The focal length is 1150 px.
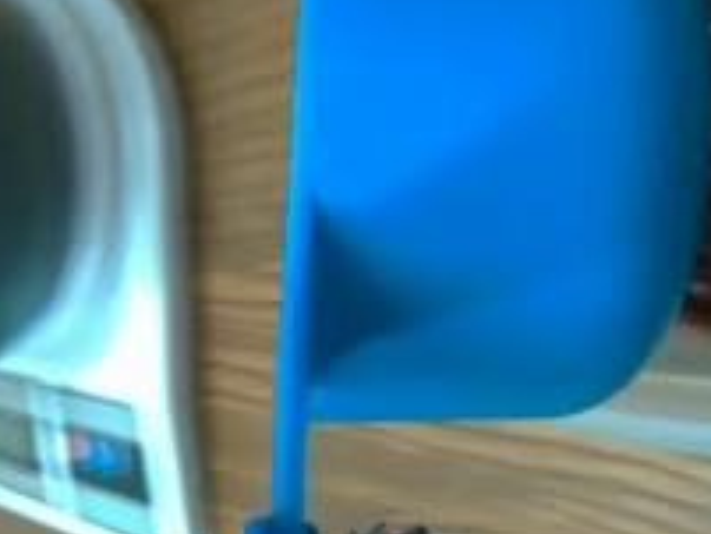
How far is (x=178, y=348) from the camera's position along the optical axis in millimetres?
401

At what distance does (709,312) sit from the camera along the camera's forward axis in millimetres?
238

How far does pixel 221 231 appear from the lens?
0.398 meters

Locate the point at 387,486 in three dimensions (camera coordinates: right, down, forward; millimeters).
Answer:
(9, 66, 352)

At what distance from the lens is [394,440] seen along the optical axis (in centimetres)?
34.9

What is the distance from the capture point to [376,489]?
356mm

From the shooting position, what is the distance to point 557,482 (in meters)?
0.307

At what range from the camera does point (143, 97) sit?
388 mm

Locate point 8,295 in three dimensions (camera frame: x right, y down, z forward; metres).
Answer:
(-0.113, 0.009, 0.370)

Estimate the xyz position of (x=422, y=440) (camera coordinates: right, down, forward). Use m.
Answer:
(0.019, 0.050, 0.341)

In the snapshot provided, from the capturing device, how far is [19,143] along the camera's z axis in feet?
1.165

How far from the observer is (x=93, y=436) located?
16.93 inches
